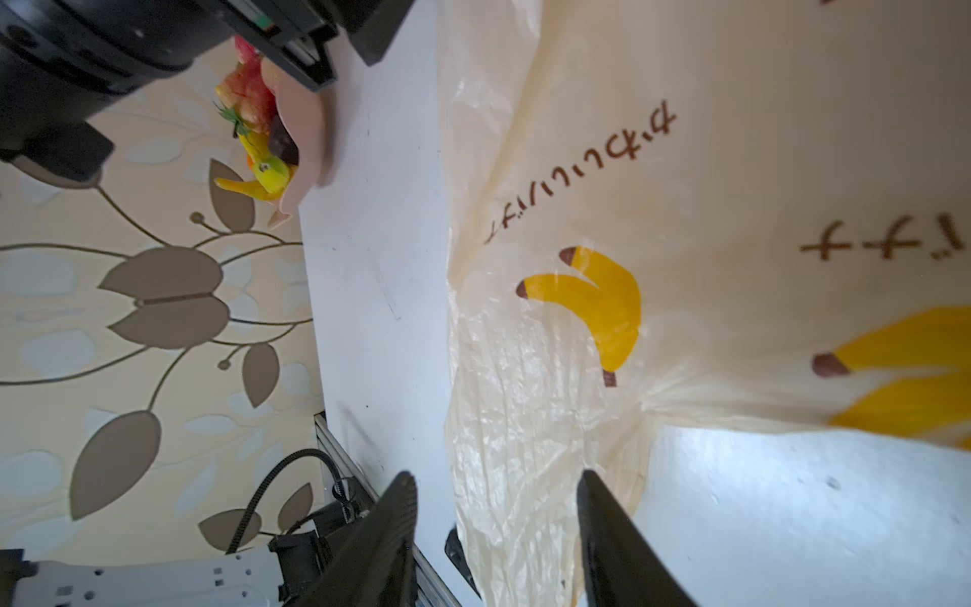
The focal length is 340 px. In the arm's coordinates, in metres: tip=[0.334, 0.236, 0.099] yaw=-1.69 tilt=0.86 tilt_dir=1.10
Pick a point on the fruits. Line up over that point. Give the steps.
Fruits: at (258, 147)
Going straight down, the gripper lands at: (641, 389)
Error right in the picture ≈ -0.423 m
Error up in the picture ≈ 0.149 m
Picture right, in the arm's axes = (cos(yaw), sin(yaw)) = (cos(-1.69), sin(-1.69)) = (-0.119, -0.993)
Picture up, in the arm's axes = (-sin(yaw), cos(yaw)) = (0.993, -0.119)
Move = error right × picture right + error up × picture up = -0.423 × (-0.119, -0.993) + 0.149 × (0.993, -0.119) = (0.198, 0.402) m
Goal = tip + move = (0.334, 0.236) + (0.198, 0.402) = (0.532, 0.638) m
Distance to move = √(0.198² + 0.402²) = 0.448 m
Lined up before moving (within 0.02 m)? 0.448 ≥ 0.02, so no
